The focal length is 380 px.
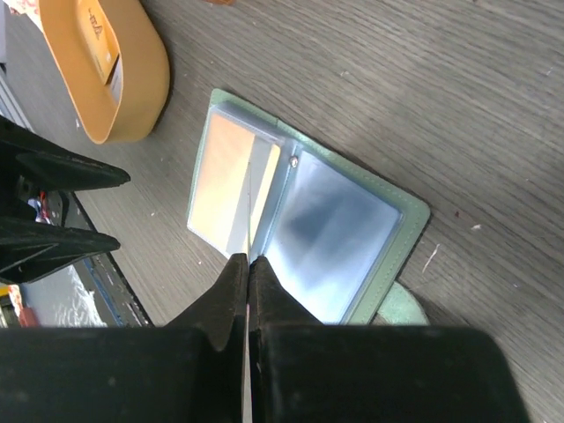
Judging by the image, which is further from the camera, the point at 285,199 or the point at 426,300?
the point at 285,199

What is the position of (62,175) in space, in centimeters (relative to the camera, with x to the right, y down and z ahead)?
(-15.6, -2.5, 25.9)

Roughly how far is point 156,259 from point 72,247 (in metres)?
0.126

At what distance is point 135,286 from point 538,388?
14.34 inches

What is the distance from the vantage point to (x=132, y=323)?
42.9 centimetres

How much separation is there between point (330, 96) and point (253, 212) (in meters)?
0.081

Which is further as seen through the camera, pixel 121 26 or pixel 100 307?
pixel 100 307

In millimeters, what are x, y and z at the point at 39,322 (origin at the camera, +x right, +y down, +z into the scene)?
(-517, 236, 770)

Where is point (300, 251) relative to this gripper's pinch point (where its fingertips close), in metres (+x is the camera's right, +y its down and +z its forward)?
(0.024, 0.003, 0.073)

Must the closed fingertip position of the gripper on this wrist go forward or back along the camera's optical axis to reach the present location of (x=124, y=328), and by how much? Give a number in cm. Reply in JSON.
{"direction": "back", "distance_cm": 11.5}

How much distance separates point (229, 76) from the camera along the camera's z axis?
24.6cm

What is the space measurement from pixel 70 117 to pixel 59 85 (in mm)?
46

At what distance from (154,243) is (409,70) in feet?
0.900

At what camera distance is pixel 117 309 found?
0.452 m

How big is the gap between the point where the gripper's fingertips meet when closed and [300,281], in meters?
0.083

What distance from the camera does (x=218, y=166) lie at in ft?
0.784

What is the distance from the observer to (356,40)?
0.601 ft

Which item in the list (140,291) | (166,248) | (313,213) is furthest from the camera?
(140,291)

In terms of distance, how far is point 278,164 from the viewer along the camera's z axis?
0.214 metres

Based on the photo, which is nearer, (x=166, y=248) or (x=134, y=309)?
(x=166, y=248)

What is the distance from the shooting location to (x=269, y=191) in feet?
0.727

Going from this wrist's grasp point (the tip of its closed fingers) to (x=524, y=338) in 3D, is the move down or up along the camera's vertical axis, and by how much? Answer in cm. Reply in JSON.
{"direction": "down", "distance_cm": 3.1}

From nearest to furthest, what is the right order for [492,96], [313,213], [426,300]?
[492,96] < [426,300] < [313,213]

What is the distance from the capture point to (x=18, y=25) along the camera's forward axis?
1.777 feet

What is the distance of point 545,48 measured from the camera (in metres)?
0.137

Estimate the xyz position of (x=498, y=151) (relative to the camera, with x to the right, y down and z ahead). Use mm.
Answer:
(83, -23, 152)

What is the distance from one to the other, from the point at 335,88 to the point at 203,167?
0.100 meters
